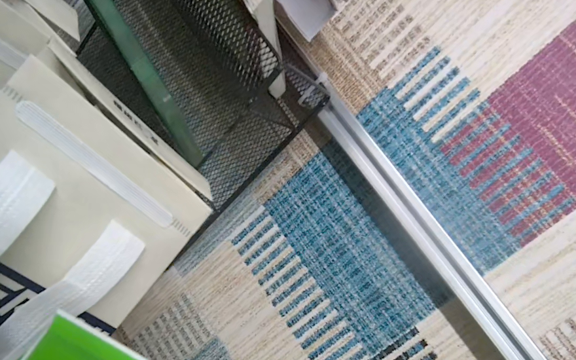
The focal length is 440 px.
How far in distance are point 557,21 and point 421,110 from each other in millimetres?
139

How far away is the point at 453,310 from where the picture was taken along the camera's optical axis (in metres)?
0.467

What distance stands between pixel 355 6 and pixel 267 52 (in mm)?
167

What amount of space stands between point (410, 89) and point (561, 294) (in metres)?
0.246

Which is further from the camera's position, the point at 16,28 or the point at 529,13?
the point at 529,13

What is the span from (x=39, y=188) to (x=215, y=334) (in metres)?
0.381

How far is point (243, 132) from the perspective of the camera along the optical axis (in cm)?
56.7

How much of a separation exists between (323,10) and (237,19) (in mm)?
104

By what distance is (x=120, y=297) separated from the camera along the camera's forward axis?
254mm

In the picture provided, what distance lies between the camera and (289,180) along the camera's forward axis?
54.5 cm

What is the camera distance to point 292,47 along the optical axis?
517mm

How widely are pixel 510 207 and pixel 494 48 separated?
0.149 meters

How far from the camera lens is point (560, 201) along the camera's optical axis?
0.447 metres

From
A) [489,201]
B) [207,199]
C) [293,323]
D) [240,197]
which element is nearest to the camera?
[207,199]

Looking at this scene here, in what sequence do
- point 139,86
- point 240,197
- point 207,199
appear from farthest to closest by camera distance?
point 240,197
point 139,86
point 207,199

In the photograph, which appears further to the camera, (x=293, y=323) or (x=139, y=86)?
(x=293, y=323)

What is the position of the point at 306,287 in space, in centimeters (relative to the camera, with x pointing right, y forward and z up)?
(2.1, 52.1, -12.2)

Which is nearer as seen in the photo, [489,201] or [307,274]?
[489,201]

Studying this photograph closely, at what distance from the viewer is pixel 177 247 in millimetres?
263

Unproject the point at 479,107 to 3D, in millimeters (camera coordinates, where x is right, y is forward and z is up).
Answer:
(193, 483, 64)

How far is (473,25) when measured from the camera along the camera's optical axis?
1.621 feet

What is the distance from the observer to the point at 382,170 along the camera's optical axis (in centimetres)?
47.5

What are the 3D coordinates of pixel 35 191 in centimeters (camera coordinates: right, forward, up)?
(-12.4, 21.0, -0.6)
